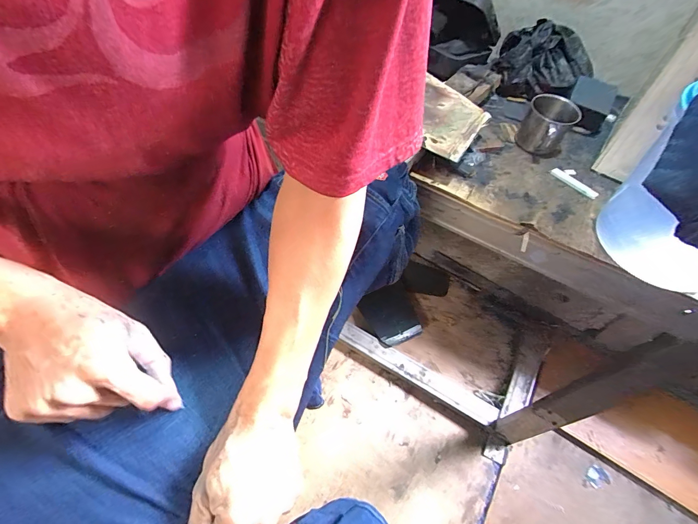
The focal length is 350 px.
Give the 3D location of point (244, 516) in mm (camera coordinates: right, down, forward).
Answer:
(-86, 209, 287)

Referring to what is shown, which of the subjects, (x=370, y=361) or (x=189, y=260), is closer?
(x=189, y=260)

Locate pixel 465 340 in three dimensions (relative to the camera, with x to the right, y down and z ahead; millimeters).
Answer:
(432, 290, 1297)

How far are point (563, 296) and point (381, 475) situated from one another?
85.8cm

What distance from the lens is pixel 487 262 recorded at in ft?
4.39

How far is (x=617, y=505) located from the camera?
1.05 m

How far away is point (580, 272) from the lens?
1.732ft

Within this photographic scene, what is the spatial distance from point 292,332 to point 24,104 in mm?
232

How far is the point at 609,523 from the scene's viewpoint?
1036mm

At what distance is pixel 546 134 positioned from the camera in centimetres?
56.4

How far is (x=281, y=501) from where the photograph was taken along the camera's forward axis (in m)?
0.31

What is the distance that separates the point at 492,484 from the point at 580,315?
62.9 centimetres

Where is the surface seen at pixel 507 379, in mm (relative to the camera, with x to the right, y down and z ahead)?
(544, 404, 1197)

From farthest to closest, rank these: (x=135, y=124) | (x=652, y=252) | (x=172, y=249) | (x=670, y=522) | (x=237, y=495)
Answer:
(x=670, y=522) > (x=652, y=252) > (x=172, y=249) > (x=237, y=495) > (x=135, y=124)

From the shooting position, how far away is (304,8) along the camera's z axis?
0.629 feet

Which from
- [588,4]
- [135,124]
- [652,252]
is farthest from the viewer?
[588,4]

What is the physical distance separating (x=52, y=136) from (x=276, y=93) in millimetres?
139

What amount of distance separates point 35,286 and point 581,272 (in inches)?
25.47

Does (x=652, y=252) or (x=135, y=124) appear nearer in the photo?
(x=135, y=124)

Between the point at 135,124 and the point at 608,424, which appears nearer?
the point at 135,124

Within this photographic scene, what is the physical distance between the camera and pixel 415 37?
23.9 cm

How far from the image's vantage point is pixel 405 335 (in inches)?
48.05

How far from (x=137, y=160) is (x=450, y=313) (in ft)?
4.08
